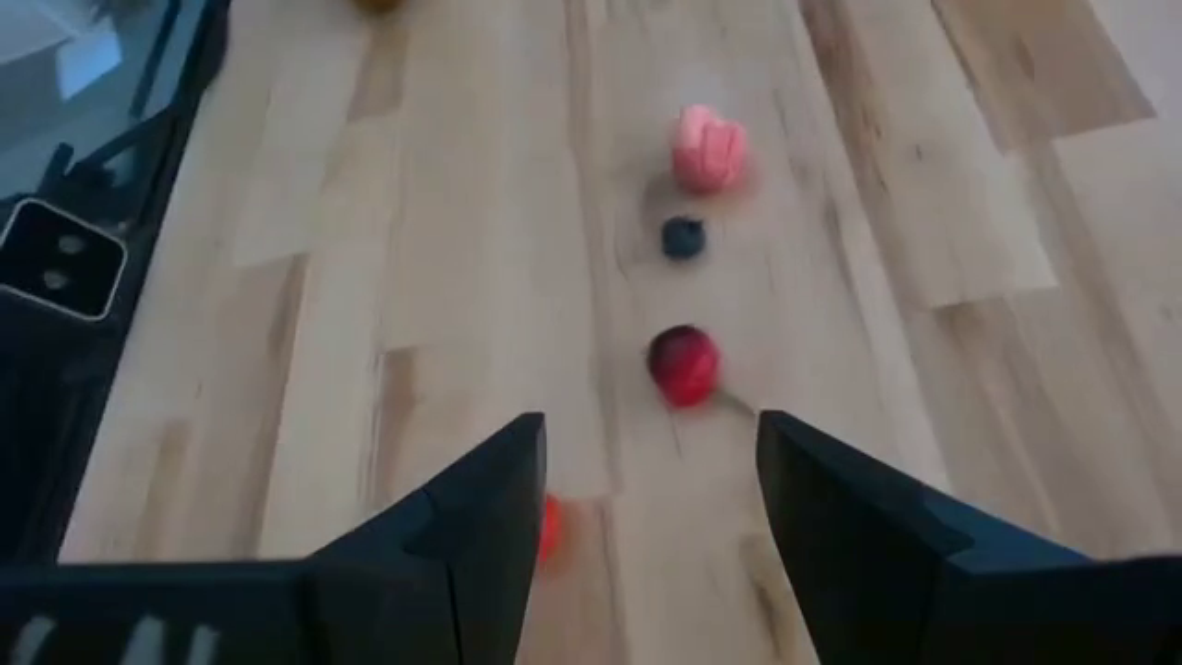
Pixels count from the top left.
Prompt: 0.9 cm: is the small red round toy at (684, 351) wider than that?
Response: yep

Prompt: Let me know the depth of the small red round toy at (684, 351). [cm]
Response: 17.5 cm

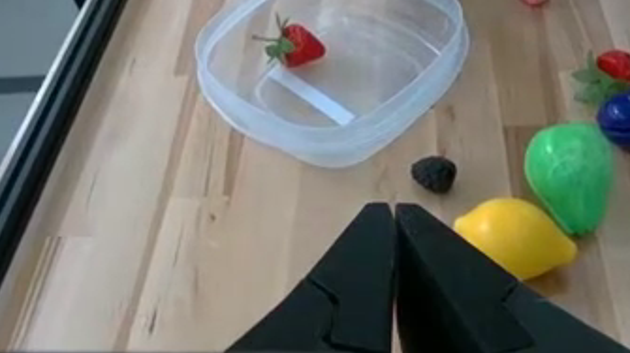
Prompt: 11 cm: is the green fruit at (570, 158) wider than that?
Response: nope

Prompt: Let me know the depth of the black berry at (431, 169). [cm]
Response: 38.2 cm

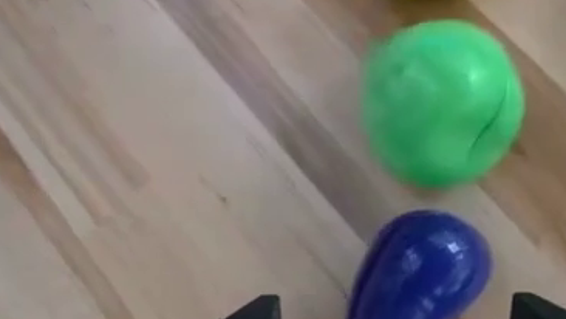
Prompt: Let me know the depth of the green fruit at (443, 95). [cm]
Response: 13.9 cm

